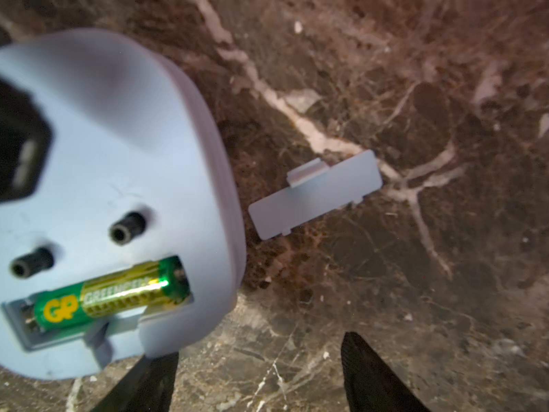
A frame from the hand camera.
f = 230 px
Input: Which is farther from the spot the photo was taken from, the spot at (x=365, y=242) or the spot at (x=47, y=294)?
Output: The spot at (x=365, y=242).
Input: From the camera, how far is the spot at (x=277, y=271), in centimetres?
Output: ~10.9 centimetres.
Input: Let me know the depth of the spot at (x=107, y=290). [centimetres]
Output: ~6.3 centimetres.
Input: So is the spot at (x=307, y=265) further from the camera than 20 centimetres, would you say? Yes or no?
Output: No.
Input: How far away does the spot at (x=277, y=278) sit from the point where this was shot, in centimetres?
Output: ~11.0 centimetres.
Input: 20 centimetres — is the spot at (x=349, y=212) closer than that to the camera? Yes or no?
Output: Yes.
